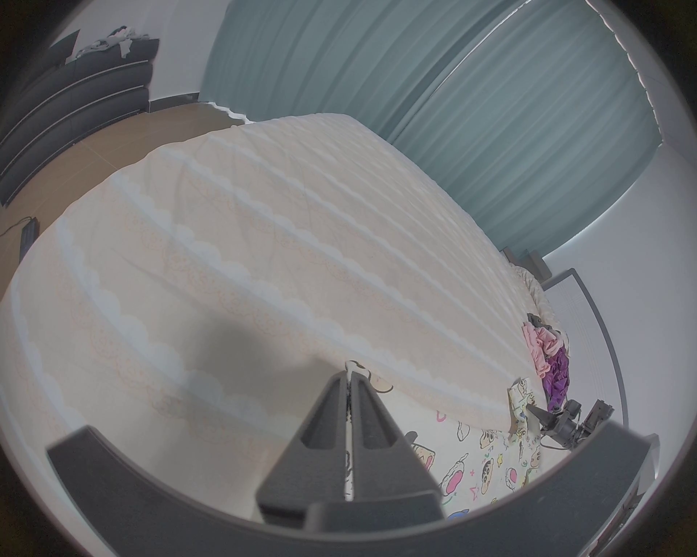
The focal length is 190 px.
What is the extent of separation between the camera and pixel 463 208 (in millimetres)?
1270

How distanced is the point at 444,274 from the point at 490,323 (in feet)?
0.573

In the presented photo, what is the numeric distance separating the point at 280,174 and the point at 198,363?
0.783 feet

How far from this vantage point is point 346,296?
0.593 ft

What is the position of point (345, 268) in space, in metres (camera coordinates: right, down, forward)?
(-0.003, -0.011, 0.200)

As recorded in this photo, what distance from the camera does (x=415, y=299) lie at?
0.783 ft

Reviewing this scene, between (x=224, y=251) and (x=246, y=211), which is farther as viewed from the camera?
(x=246, y=211)

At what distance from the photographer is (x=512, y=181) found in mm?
999

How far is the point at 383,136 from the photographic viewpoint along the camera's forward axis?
107.8 cm

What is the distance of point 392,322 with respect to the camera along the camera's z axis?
194mm

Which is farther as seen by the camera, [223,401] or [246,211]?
[246,211]

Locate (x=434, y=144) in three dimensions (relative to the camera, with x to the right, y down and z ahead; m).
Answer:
(0.567, -0.879, 1.015)

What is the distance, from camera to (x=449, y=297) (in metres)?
0.294

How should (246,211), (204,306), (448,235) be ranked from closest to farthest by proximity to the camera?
(204,306) < (246,211) < (448,235)

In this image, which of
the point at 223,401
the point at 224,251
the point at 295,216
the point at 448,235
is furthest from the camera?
the point at 448,235

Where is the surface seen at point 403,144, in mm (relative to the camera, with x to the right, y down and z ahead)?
(366, -891, 1072)

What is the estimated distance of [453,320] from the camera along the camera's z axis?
10.49 inches

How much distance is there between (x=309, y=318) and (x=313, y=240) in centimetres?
8.6

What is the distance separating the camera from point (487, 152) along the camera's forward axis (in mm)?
931

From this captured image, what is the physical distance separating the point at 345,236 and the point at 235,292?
143 millimetres

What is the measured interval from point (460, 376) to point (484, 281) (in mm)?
375

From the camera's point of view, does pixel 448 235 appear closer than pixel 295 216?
No

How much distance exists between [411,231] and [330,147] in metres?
0.271
